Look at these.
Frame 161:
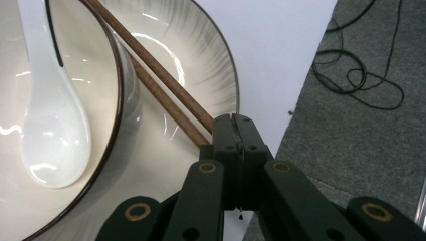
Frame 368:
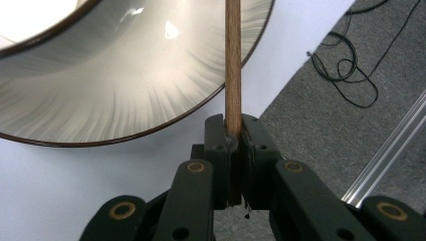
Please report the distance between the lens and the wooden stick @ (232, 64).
approximately 9.0 cm
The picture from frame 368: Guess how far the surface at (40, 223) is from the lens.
approximately 12.2 cm
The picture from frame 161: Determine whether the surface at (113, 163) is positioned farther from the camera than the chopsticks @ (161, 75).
nope
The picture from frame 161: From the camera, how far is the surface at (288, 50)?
approximately 16.8 cm
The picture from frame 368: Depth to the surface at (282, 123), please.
approximately 83.9 cm
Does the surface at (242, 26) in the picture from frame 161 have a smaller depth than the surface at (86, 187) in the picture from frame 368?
nope
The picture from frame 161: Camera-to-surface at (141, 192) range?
approximately 14.0 cm
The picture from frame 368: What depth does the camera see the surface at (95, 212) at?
approximately 12.6 cm
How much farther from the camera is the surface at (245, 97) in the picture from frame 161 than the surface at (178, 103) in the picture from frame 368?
5.0 cm
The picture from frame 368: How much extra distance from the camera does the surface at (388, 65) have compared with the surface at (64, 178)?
approximately 76.8 cm
